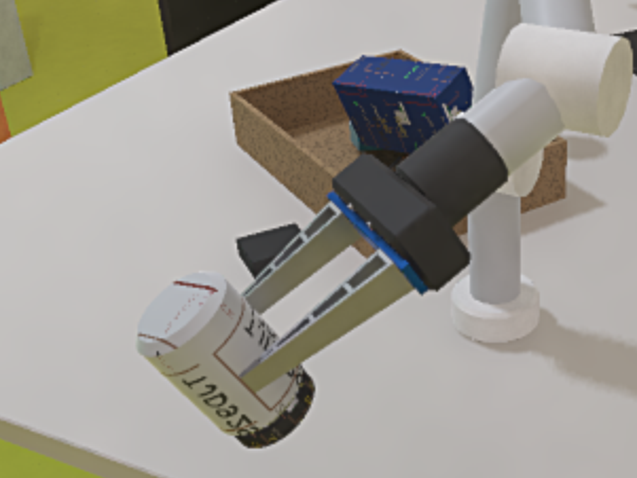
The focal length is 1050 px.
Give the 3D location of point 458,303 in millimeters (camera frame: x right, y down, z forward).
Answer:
(133, 62, 990)

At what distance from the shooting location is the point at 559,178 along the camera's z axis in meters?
1.198

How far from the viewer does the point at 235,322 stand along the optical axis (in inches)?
24.84

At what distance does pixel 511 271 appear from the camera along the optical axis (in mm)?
964

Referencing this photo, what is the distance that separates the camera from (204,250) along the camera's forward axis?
1.192 m

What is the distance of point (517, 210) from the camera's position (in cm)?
93.9

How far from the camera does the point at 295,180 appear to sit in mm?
1268

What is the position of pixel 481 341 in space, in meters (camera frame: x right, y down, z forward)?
(0.155, 0.098, 0.988)

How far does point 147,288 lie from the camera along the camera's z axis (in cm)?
113.4

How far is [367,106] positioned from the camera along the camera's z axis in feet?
4.069

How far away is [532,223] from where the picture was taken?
1.172 metres
